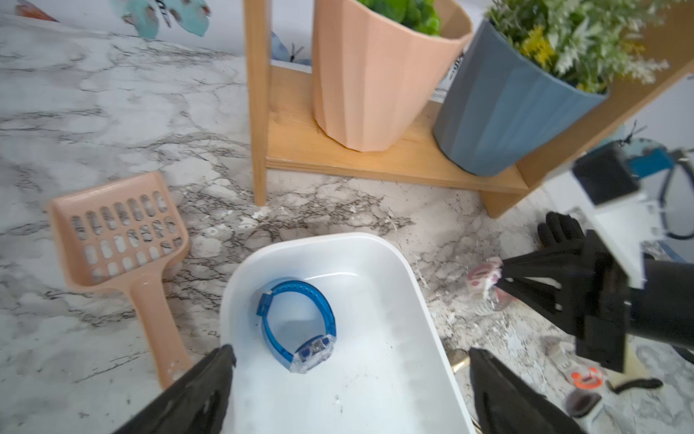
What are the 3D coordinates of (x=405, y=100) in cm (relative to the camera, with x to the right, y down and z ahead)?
(5.1, -9.4, 21.3)

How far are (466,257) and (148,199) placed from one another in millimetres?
392

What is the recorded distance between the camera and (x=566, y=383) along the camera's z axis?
29.2 cm

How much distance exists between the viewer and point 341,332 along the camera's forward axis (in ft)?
0.812

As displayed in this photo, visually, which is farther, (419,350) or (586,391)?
(586,391)

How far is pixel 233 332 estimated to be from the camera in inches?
7.32

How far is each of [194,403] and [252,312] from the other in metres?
0.164

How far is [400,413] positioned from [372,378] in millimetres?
38

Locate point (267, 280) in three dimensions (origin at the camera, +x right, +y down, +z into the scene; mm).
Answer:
(-74, 55, 230)

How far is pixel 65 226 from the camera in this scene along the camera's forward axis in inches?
8.70

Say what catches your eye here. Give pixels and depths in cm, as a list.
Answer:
- blue watch [297,327]: 23.8 cm
- peach scoop [118,240]: 23.7 cm

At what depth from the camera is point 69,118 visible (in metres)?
0.285

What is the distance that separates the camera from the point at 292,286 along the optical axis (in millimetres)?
240

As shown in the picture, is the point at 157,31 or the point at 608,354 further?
the point at 157,31

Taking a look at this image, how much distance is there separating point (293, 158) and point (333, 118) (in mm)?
54

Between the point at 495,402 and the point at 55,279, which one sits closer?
the point at 495,402

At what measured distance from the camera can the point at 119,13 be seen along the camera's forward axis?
369 millimetres

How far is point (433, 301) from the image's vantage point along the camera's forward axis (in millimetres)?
296
